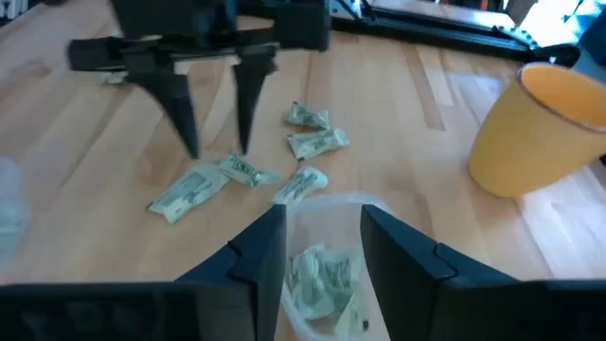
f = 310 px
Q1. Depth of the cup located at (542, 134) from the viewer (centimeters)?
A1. 23.1

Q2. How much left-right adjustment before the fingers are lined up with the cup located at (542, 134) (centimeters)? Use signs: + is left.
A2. -17.2

